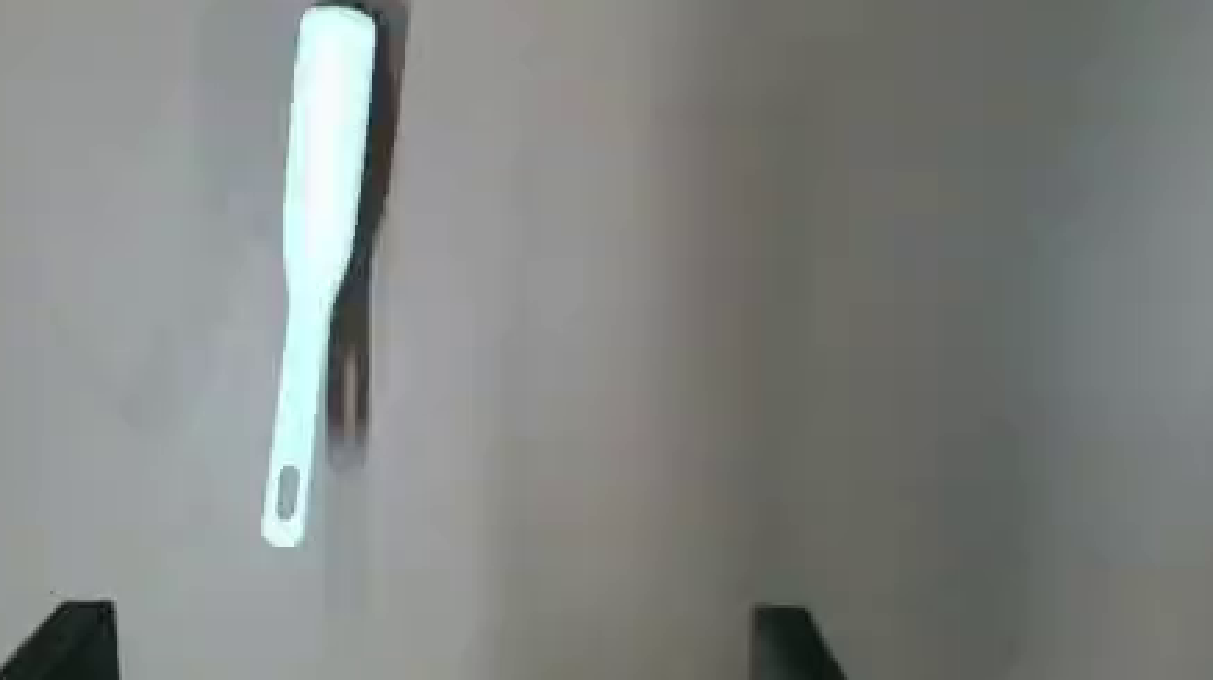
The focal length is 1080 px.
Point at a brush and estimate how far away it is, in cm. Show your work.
Pixel: (315, 262)
Opposite edges: (295, 546), (339, 4)
Apparent size = sqrt((339 - 295)**2 + (546 - 4)**2) = 544 px
Physical size ~ 27.8 cm
Depth = focal length * physical size / apparent size = 1080 * 27.8 / 544 = 55.2 cm
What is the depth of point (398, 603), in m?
0.649
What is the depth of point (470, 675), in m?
0.656
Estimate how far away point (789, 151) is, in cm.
59.9
